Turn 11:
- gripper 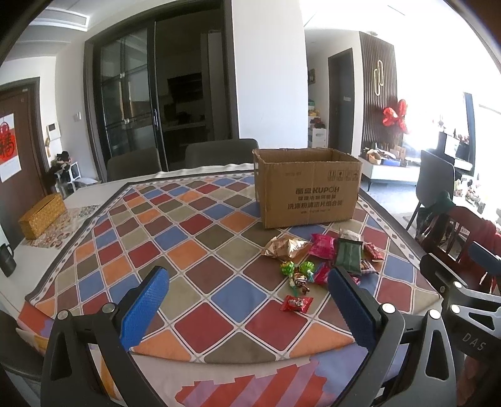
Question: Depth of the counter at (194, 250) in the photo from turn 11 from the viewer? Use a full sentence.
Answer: The counter at (194, 250) in the photo from turn 11 is at a depth of 15.1 inches.

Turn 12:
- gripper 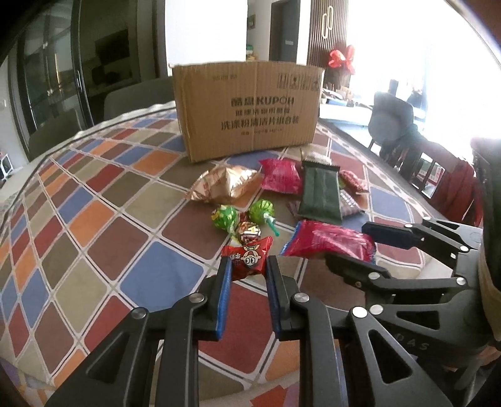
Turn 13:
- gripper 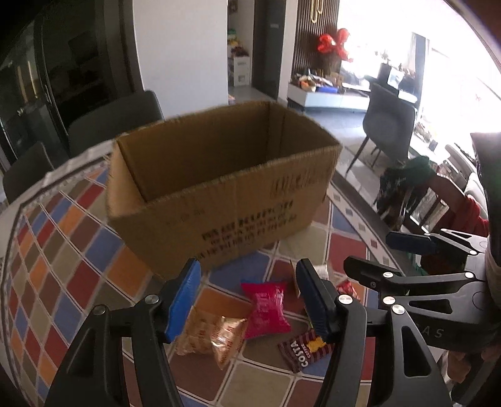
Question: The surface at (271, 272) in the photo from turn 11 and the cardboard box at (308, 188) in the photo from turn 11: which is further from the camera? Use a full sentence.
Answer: From the camera's viewpoint, the farther of the surface at (271, 272) in the photo from turn 11 and the cardboard box at (308, 188) in the photo from turn 11 is the cardboard box at (308, 188) in the photo from turn 11.

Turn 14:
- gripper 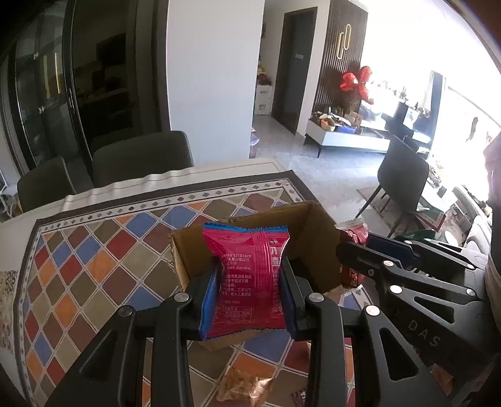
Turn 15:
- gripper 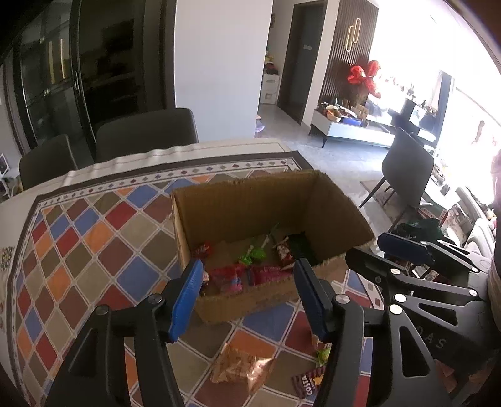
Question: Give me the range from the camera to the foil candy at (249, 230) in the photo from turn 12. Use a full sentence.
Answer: Along the camera's viewing axis, the foil candy at (249, 230) in the photo from turn 12 is 7.0 inches out.

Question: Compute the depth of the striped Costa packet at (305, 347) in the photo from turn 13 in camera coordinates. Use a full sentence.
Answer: From where the picture was taken, the striped Costa packet at (305, 347) in the photo from turn 13 is about 7.1 inches away.

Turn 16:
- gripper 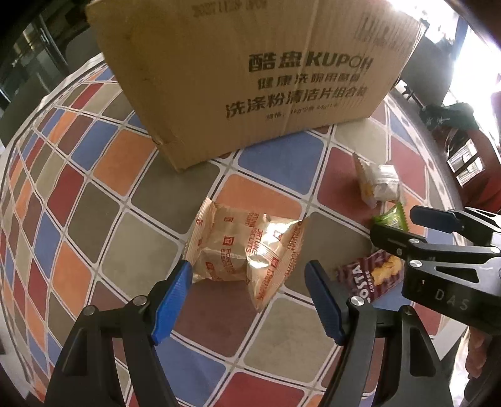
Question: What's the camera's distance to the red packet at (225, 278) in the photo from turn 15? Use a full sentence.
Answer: The depth of the red packet at (225, 278) in the photo from turn 15 is 11.2 inches.

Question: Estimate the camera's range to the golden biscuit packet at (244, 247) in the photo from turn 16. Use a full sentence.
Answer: Measured from the camera, the golden biscuit packet at (244, 247) in the photo from turn 16 is 4.2 inches away.

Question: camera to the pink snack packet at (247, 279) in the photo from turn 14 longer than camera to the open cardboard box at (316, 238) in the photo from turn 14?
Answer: No.

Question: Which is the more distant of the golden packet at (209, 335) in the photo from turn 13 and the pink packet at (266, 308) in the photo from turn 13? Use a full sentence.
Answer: Of the golden packet at (209, 335) in the photo from turn 13 and the pink packet at (266, 308) in the photo from turn 13, the more distant from the viewpoint is the pink packet.

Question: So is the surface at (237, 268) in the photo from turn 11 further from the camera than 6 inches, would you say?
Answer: Yes.

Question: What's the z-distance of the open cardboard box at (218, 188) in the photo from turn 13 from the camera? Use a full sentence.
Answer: The distance between the camera and the open cardboard box at (218, 188) in the photo from turn 13 comes out to 5.5 inches.

